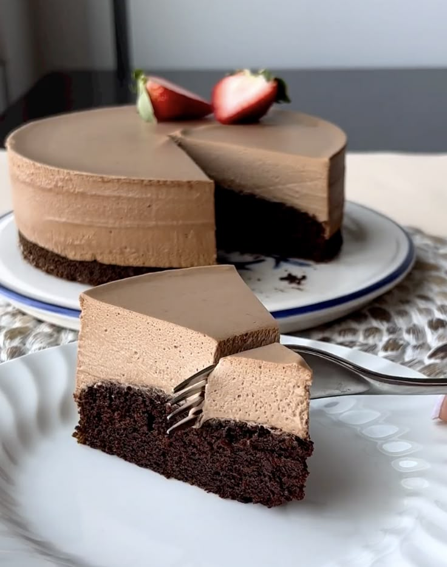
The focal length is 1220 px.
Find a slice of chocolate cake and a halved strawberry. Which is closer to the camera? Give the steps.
Slice of chocolate cake: pixel (173, 351), depth ≈ 41.9 cm
Halved strawberry: pixel (167, 100), depth ≈ 64.0 cm
Comparison: 41.9 < 64.0
Closer to the camera: slice of chocolate cake
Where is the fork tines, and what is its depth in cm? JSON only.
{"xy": [189, 399], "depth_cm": 41.7}
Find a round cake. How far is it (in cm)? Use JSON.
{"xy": [172, 191], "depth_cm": 55.1}
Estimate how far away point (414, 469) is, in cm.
41.2
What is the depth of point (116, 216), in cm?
55.6
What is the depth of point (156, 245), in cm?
56.0
